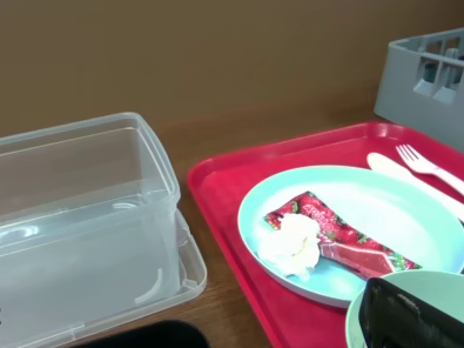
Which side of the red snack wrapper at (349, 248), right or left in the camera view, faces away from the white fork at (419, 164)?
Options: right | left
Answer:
left
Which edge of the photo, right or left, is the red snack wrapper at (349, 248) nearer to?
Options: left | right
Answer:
right
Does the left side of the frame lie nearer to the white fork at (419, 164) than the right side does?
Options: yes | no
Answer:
no
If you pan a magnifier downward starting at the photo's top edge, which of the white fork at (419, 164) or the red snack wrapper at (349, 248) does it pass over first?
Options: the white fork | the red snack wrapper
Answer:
the white fork
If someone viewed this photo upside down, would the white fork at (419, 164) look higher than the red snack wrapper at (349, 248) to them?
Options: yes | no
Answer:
no
